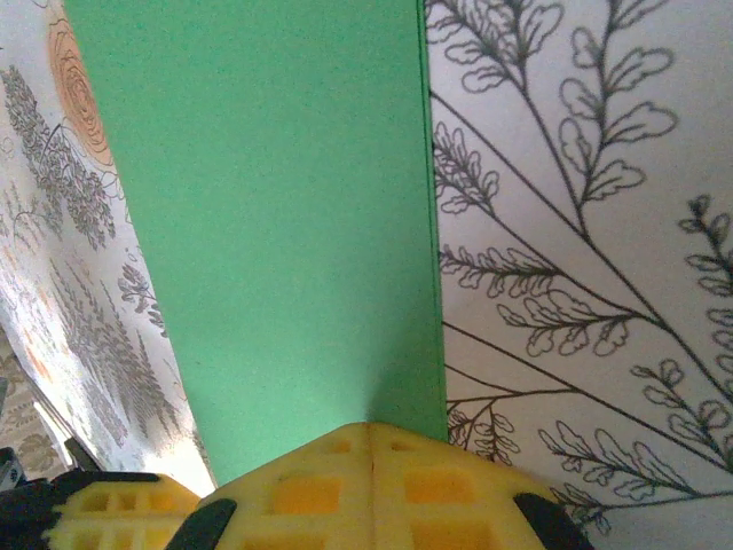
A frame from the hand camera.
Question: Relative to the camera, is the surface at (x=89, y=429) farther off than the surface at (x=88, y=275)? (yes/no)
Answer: Yes.

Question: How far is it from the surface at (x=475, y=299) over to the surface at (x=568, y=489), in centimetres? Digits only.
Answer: 3

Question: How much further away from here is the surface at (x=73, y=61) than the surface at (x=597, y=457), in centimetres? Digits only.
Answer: 6

